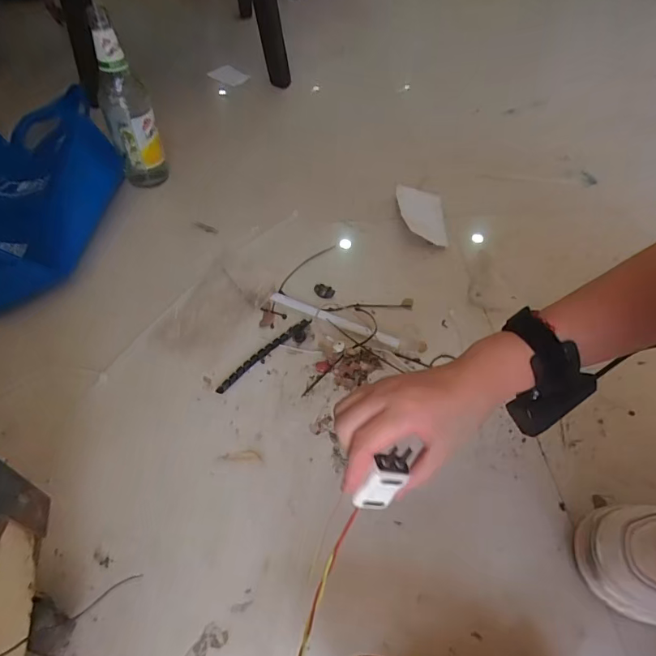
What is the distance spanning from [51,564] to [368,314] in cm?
44.4

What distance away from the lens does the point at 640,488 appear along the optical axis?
0.487 m

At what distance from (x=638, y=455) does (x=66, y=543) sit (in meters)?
0.613

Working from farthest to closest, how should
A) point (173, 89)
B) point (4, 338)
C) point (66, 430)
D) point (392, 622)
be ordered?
point (173, 89)
point (4, 338)
point (66, 430)
point (392, 622)

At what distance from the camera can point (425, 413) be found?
0.332 metres

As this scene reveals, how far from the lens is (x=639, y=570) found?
0.383 metres

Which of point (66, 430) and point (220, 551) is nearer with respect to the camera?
point (220, 551)

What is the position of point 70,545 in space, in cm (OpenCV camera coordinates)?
(-24.8, 21.0, 43.9)

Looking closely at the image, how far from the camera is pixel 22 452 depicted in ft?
1.617

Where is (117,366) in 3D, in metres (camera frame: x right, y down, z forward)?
(-0.255, 0.049, 0.569)

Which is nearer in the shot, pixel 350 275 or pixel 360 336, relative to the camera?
pixel 360 336

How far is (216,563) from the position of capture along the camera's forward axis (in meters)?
0.428

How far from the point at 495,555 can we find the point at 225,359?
14.69 inches

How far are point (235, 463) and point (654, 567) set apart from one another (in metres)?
0.402

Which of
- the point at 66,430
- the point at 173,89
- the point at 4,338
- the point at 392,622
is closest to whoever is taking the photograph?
the point at 392,622

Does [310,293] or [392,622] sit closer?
[392,622]

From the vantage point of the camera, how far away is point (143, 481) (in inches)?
18.95

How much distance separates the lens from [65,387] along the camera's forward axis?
1.808 ft

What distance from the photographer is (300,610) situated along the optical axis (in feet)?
1.330

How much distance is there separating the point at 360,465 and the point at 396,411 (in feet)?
0.158

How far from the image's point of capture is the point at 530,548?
0.448 m

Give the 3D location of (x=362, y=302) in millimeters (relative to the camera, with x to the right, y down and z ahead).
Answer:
(48, -34, 646)

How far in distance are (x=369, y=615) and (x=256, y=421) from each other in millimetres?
230
